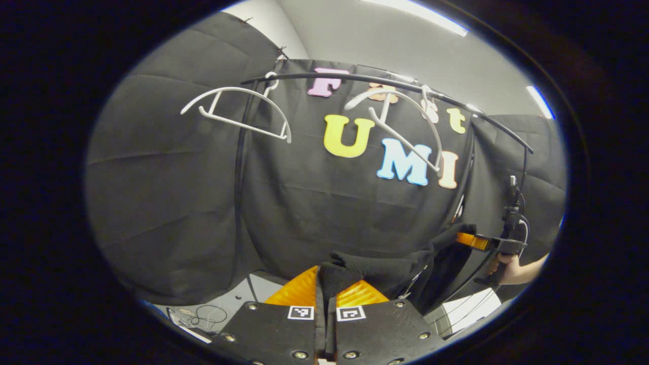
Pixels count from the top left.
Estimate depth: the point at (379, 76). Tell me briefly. Looks like 0.906 metres.
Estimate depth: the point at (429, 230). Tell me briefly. Looks like 0.784 metres.
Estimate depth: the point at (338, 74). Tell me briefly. Looks like 0.265 metres.
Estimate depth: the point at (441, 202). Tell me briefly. Looks like 0.776 metres.
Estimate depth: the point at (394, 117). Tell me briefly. Looks like 0.901 metres.
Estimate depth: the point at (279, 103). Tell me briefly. Looks like 0.961 metres.
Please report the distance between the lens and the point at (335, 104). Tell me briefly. 0.947 metres, roughly.
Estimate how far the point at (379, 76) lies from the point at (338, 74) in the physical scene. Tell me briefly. Around 1.001 metres, point to point.
